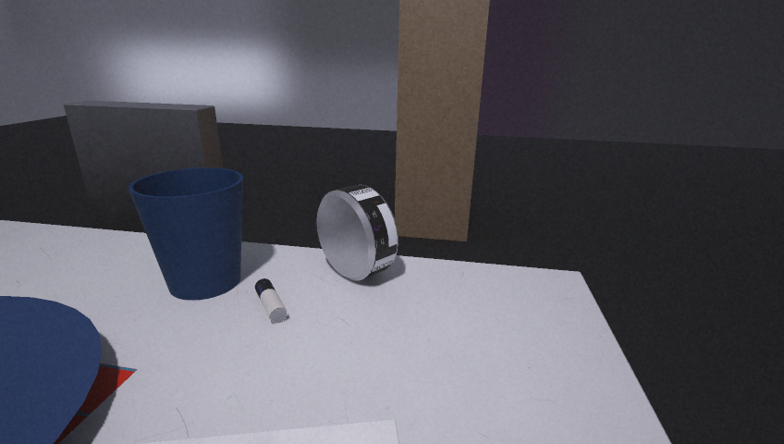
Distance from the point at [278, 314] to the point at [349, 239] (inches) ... 3.4
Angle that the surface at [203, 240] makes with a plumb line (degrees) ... 8
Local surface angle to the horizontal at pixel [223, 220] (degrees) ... 82
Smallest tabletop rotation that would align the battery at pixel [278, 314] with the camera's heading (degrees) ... 30
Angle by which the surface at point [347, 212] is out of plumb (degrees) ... 0
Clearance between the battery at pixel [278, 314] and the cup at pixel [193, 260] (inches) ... 0.9
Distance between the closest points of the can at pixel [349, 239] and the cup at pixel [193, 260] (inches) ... 2.6
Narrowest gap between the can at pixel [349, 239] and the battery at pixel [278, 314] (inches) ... 2.3
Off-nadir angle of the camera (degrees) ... 68
